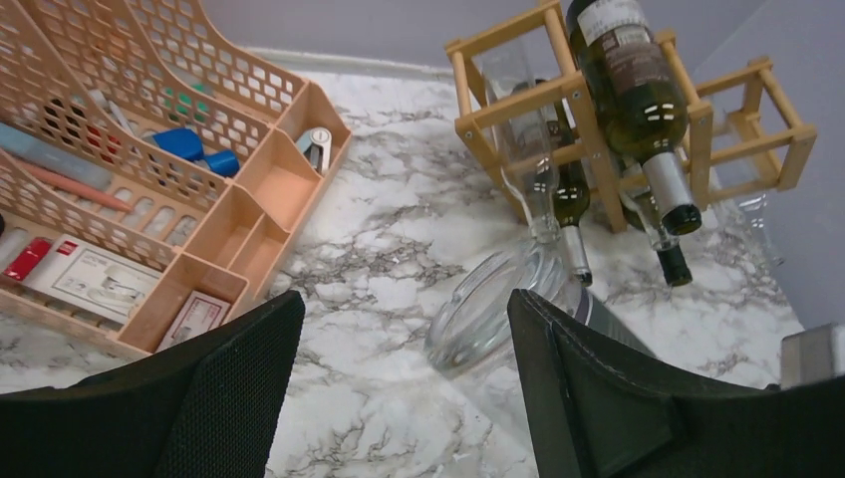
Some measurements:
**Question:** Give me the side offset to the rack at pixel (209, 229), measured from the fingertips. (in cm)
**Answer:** left: 18.8

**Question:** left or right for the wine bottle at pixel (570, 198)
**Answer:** right

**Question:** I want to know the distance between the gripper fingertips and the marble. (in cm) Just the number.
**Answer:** 40.3

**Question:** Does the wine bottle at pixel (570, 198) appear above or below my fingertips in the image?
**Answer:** above

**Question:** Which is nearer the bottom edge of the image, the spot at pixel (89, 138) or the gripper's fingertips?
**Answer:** the gripper's fingertips

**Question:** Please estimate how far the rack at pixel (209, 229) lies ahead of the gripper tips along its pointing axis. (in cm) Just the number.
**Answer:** 18.1

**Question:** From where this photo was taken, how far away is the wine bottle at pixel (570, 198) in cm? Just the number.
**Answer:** 50.8

